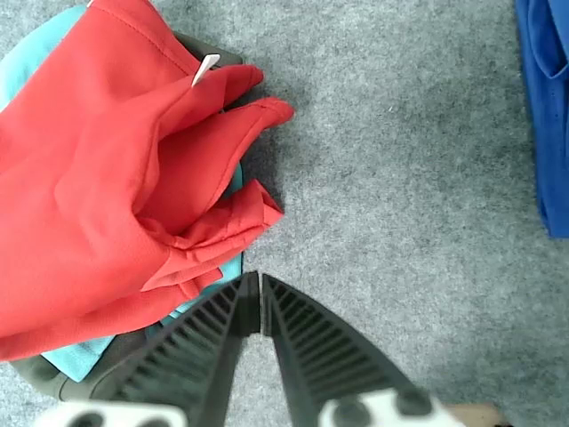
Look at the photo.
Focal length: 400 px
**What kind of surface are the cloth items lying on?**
They are lying on a mottled grey surface that looks like felt or carpet.

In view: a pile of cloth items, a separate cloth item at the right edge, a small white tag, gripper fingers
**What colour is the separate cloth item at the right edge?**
Blue

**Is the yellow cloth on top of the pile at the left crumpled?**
It's crumpled, but red, not yellow.

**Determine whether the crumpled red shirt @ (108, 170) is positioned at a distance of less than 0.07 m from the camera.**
no

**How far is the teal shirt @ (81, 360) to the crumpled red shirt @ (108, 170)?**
0.131 m

